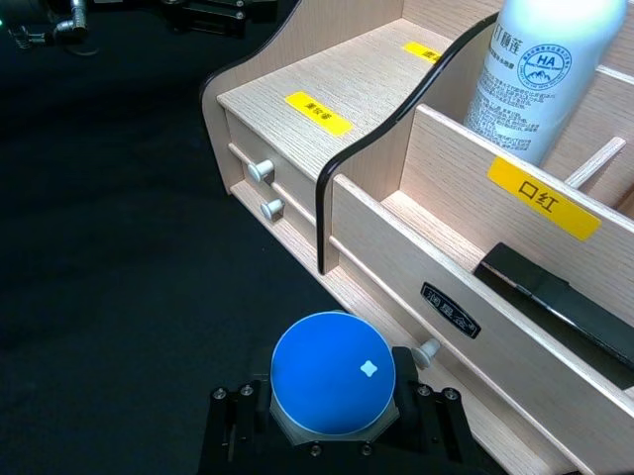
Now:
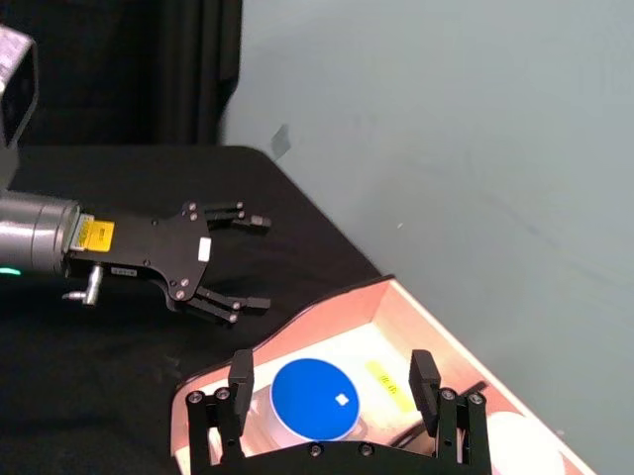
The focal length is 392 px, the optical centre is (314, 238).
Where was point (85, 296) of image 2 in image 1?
[73, 23]
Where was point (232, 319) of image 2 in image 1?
[239, 15]
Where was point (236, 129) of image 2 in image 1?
out of view
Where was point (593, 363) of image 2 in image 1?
out of view
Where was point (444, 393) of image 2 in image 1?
on the gripper
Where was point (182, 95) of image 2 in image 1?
out of view
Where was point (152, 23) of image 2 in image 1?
out of view
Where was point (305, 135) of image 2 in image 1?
out of view
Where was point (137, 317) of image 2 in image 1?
[159, 105]
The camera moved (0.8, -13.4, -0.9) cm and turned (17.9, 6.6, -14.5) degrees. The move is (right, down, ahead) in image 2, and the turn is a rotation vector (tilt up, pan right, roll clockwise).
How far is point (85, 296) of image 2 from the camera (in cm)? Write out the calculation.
Same point in image 1: (73, 23)
Lens distortion: small
Corrected for the turn = (73, 23) rotated by (-17.9, -6.6, 14.5) degrees = (89, 100)
Disparity in y = 100 - 296 = -196 px
Pixels from centre = 100 - 238 = -138 px
Depth = (focal length · move down - pixels from centre · move ahead) / disparity = (392 · (-13.4) - (-138) · (-0.9)) / (-196) = (-5252.8 - 124.2) / (-196) = -5377 / (-196) = 27.4 cm
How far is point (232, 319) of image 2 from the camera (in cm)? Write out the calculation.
Same point in image 1: (239, 15)
Lens distortion: small
Corrected for the turn = (239, 15) rotated by (-17.9, -6.6, 14.5) degrees = (242, 138)
Disparity in y = 138 - 319 = -181 px
Pixels from centre = 138 - 238 = -100 px
Depth = (focal length · move down - pixels from centre · move ahead) / disparity = (392 · (-13.4) - (-100) · (-0.9)) / (-181) = (-5252.8 - 90) / (-181) = -5342.8 / (-181) = 29.5 cm
